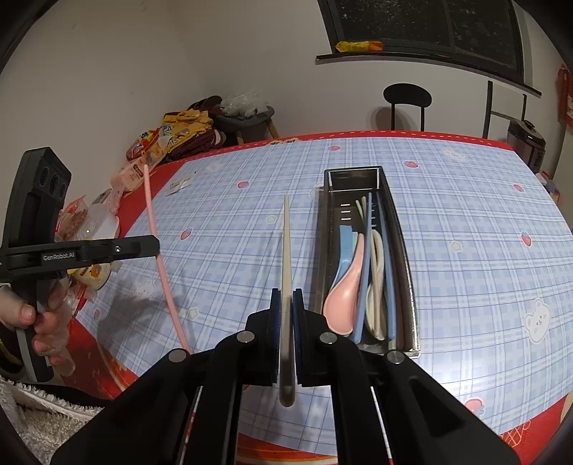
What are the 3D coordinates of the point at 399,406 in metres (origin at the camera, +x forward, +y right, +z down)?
(0.044, 0.034, 0.050)

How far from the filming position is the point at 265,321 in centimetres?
9.0

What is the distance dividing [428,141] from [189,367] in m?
0.593

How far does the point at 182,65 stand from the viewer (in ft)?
3.002

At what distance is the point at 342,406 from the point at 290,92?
4.396 feet

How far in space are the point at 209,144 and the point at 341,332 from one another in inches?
35.50

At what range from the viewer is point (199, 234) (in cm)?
38.2

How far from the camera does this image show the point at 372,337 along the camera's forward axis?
0.647ft

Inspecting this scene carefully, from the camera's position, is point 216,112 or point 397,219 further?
point 216,112

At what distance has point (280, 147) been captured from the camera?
1.774 ft

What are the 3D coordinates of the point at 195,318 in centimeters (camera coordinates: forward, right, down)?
(26.6, -12.0, 10.8)

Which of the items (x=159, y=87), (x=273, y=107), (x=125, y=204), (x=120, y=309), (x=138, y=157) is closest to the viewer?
(x=120, y=309)

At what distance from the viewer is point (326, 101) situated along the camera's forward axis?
105.9 cm

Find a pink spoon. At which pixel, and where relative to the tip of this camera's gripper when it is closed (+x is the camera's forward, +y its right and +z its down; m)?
[346,297], offset (0.080, 0.060, 0.023)

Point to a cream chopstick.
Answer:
[285, 243]

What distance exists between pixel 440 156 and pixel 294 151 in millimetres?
344

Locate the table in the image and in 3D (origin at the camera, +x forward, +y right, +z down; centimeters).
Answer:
[466,250], at (22.2, 24.4, 1.8)

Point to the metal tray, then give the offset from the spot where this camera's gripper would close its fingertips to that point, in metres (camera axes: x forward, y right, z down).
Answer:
(405, 273), offset (0.066, 0.120, -0.001)

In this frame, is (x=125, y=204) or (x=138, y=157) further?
(x=138, y=157)

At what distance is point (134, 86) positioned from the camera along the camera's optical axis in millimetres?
671

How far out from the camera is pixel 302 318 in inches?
3.72
